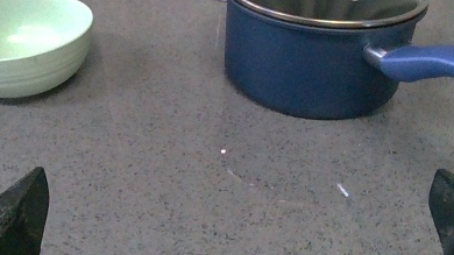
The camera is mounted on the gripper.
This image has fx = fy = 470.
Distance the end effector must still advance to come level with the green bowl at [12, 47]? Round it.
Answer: About 34cm
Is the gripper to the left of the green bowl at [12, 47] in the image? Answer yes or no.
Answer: No
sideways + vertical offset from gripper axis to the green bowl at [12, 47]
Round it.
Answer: 19cm to the left, 14cm down
